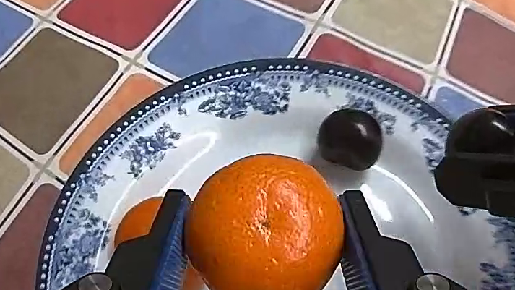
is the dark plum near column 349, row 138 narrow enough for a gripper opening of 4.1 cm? yes
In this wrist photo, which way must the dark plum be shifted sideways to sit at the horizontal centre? left
